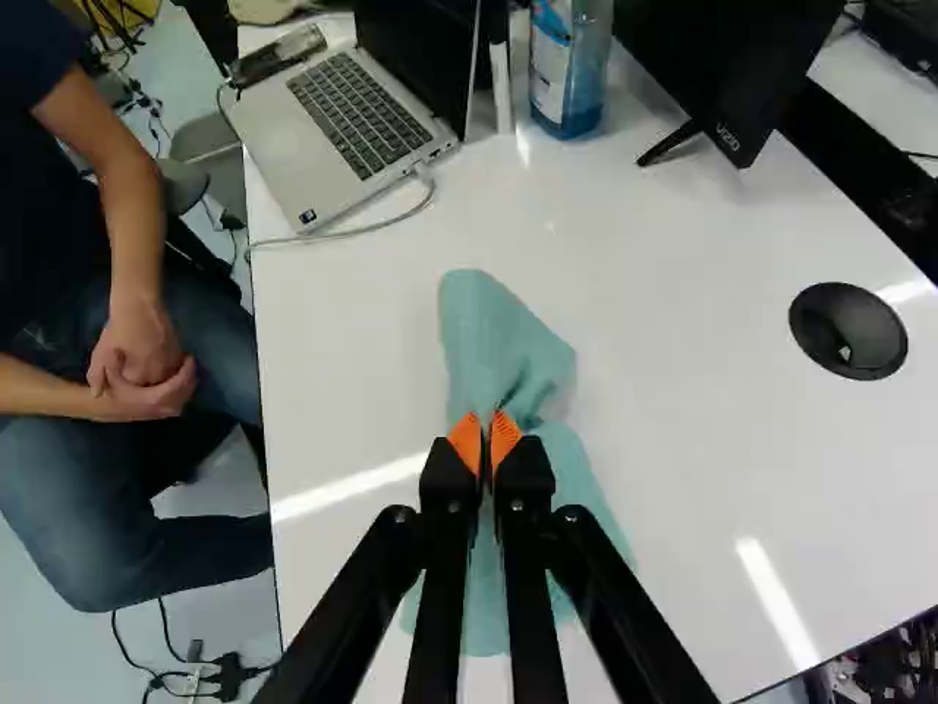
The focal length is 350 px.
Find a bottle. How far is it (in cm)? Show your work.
Position in the image: (567, 71)
Edge pixels: (530, 68), (606, 71)
Size in the image = sqrt((606 - 530)**2 + (71 - 68)**2) = 76 px
Actual size ~ 8.0 cm
Distance from the camera = focal length * actual size / size in the image = 350 * 8.0 / 76 = 36.8 cm
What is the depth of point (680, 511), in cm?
24.7
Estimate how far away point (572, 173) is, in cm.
38.8
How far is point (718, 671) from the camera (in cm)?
20.8
